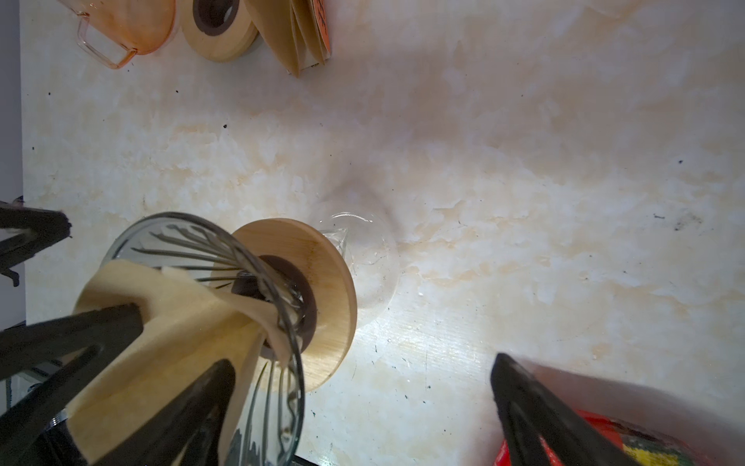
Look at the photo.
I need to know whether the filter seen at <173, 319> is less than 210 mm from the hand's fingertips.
yes
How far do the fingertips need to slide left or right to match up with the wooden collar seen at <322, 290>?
left by 20 mm
